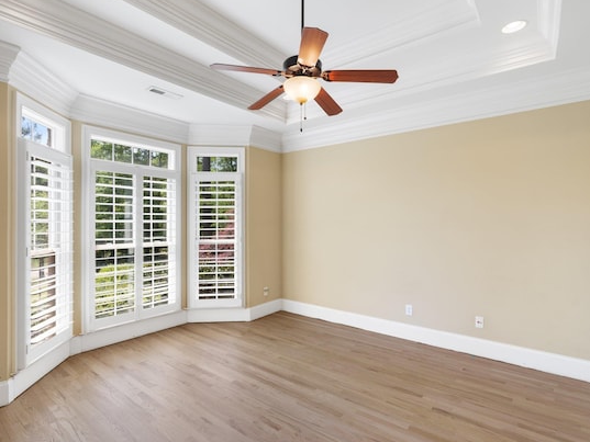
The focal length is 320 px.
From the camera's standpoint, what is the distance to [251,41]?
295 cm

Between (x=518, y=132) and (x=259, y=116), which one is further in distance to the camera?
(x=259, y=116)

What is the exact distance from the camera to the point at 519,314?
335 centimetres

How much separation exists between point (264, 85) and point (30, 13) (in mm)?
2124

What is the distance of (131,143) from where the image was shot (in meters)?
3.89

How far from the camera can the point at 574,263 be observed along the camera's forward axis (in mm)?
3117

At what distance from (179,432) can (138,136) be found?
10.7ft

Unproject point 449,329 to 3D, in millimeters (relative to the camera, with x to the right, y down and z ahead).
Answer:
(1743, 1230, 3740)

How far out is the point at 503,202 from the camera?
3420 mm

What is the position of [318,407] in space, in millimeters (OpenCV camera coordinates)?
(175, 1462, 2545)

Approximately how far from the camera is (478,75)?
3106mm

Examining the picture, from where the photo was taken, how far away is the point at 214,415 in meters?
2.41

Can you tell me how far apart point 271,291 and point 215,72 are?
3193 mm

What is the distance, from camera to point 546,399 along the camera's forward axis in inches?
107

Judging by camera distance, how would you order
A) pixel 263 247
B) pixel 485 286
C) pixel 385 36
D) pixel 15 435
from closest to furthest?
pixel 15 435, pixel 385 36, pixel 485 286, pixel 263 247

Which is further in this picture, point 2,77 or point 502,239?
point 502,239

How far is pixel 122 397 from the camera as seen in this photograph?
261 centimetres

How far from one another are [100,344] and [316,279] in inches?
114

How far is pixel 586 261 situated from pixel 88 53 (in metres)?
4.62

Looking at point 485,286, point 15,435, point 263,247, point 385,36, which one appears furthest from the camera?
point 263,247

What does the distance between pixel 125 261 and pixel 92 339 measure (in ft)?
3.01

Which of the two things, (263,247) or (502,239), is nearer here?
(502,239)

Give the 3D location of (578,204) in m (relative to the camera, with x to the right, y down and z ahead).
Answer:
(2.60, -0.15, 3.09)
